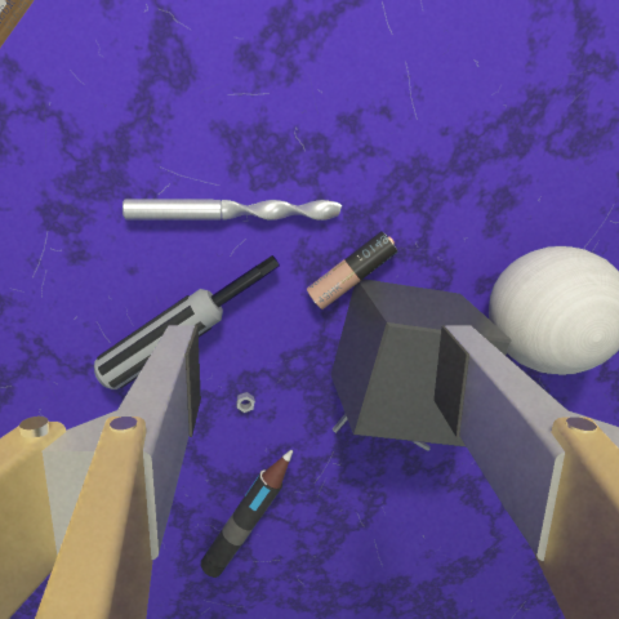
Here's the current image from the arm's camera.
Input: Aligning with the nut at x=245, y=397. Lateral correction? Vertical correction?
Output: 3 centimetres left and 9 centimetres down
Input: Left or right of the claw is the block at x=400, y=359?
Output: right
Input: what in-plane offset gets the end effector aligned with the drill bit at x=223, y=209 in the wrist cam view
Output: 4 centimetres left and 2 centimetres up
